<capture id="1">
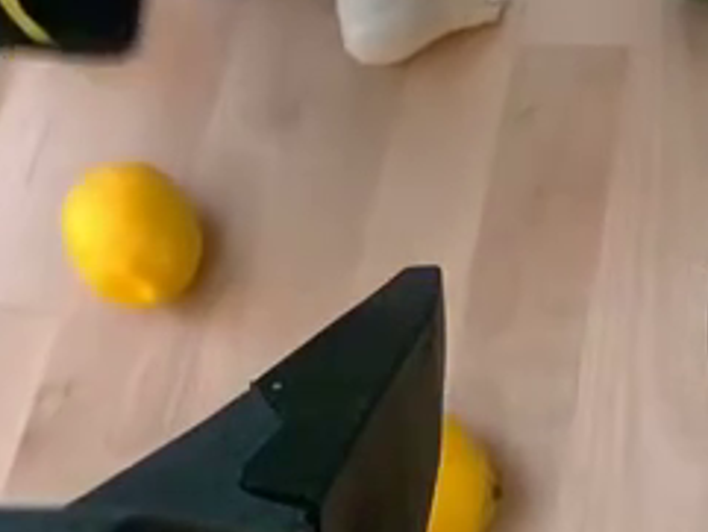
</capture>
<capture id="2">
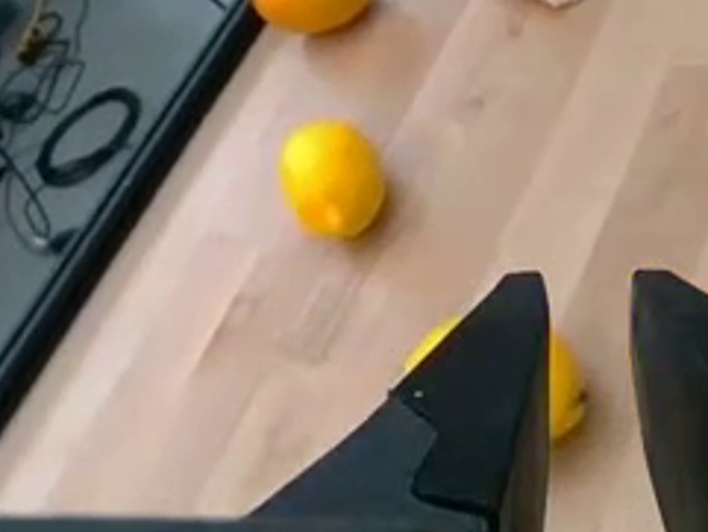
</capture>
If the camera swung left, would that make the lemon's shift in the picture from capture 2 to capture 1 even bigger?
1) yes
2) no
2)

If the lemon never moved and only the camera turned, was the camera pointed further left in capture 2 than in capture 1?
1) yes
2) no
1)

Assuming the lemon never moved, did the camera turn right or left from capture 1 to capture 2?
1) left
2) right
1)

